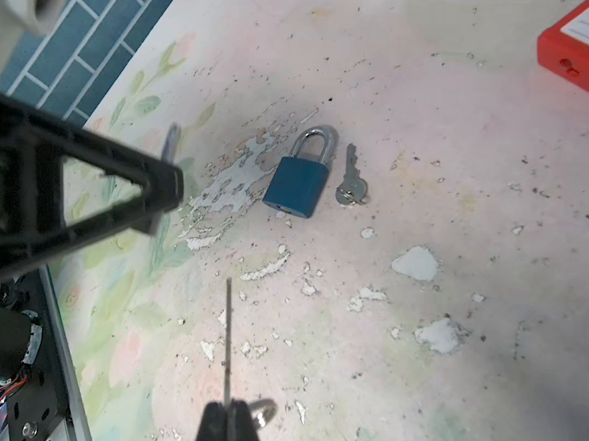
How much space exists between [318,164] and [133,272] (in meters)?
0.19

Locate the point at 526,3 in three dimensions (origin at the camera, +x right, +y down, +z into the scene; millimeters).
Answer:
(132, -121, 247)

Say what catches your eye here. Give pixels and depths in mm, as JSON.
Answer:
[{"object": "table", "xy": [485, 235], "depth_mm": 207}, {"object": "key", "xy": [228, 338], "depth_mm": 249}]

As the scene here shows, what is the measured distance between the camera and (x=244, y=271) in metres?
0.27

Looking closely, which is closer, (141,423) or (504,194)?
(504,194)

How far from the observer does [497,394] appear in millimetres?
181

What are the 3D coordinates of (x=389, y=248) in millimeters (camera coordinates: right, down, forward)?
(51, 15, 226)

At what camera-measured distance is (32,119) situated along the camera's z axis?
12.0 cm

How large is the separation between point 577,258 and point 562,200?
26 millimetres

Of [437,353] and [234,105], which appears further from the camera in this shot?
[234,105]

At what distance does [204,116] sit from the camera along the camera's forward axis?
0.36m

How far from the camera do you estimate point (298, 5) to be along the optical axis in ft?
1.16

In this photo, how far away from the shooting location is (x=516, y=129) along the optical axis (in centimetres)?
22.0

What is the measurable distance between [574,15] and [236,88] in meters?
0.24

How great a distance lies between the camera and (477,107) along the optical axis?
0.770 ft

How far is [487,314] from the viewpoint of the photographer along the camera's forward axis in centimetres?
19.4

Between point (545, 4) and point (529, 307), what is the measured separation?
0.543 feet

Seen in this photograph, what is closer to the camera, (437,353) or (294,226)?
(437,353)
